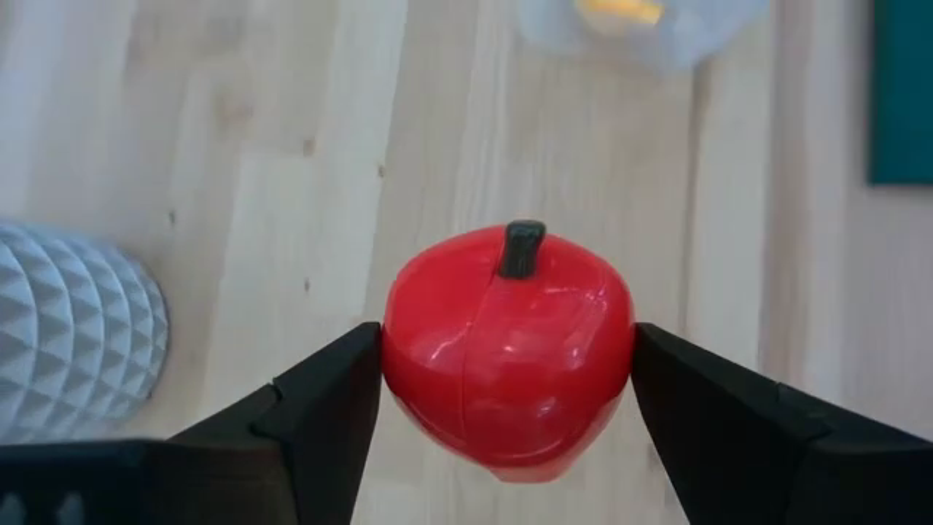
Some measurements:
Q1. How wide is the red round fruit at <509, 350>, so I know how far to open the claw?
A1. ~5 cm.

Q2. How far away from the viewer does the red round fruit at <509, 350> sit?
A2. ~9 cm.

